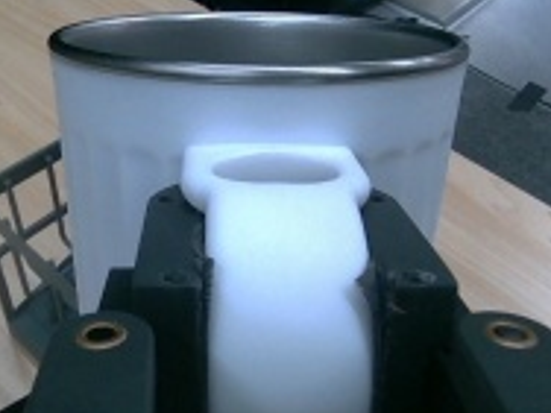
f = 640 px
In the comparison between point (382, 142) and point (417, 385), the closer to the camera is point (417, 385).
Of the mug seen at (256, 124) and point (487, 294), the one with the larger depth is point (487, 294).
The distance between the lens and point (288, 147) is 4.2 inches.
